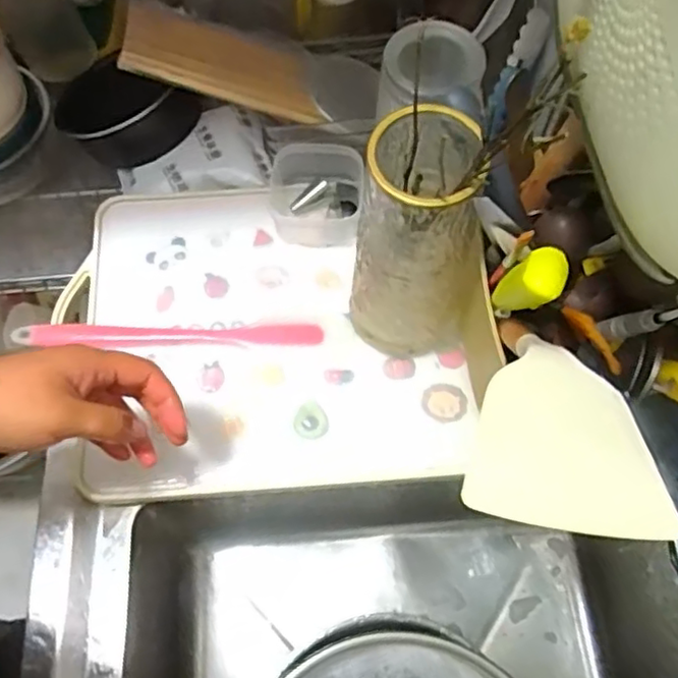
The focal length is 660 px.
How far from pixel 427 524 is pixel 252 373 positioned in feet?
0.941

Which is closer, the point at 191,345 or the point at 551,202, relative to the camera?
the point at 551,202

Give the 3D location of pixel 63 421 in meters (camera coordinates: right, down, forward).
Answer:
(-0.153, 0.046, 0.365)

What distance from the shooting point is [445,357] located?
536mm

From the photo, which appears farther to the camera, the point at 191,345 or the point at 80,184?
the point at 80,184

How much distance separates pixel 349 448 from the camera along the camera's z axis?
509 mm

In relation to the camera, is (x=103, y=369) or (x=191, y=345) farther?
(x=191, y=345)

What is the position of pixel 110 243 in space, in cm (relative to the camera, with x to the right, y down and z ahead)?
(-20.1, -8.4, 57.7)

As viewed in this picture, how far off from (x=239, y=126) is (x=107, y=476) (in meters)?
0.349

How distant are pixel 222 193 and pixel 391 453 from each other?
281mm

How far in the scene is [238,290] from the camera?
22.19 inches

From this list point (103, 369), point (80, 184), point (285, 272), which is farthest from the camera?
point (80, 184)

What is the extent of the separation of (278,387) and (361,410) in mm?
69

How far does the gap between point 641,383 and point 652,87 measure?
6.82 inches

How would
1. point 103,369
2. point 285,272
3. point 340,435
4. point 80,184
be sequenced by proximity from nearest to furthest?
point 103,369, point 340,435, point 285,272, point 80,184

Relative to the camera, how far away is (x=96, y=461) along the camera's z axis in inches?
19.59

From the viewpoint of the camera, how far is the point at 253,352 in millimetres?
535

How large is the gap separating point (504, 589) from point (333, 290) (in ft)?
1.200

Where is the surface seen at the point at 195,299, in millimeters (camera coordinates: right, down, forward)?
(-122, -33, 562)

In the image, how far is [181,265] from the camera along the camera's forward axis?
57.4 centimetres

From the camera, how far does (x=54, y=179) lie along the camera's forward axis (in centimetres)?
65.2

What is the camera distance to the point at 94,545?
1.652 feet

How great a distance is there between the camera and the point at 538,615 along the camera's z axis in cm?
66.7
